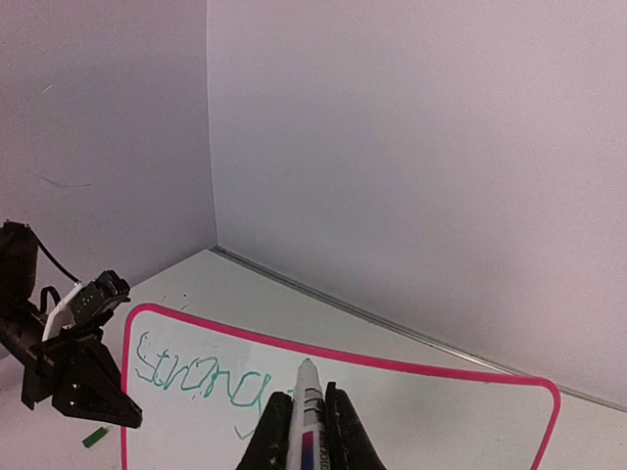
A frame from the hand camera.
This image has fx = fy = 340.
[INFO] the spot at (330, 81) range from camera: 556 mm.
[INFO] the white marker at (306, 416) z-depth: 77 mm.
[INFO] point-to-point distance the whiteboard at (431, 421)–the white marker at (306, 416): 191 mm.
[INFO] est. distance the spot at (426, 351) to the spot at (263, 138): 540 mm.
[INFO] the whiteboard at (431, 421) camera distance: 214 mm.
